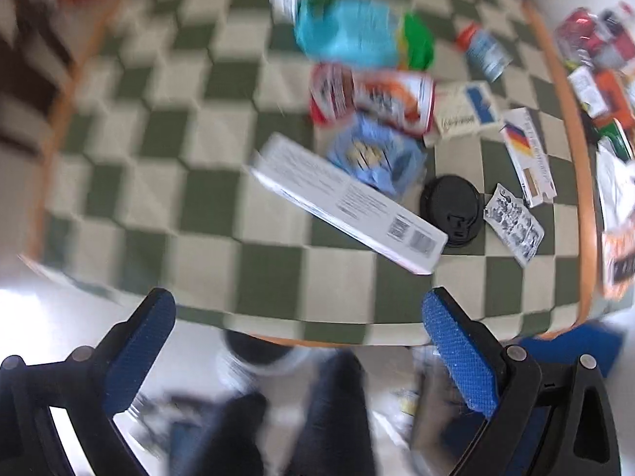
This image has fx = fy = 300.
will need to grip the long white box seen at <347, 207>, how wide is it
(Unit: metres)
Maybe 0.051 m.
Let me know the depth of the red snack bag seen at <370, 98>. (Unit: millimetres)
I'd say 311 mm.
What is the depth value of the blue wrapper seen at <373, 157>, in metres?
0.300 m or so.
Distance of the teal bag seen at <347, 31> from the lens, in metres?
Its depth is about 0.318 m.
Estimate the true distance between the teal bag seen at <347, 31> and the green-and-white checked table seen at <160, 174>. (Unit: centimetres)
Just about 27.7 cm.
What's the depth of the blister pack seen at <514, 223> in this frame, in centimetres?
Around 28.4 cm.
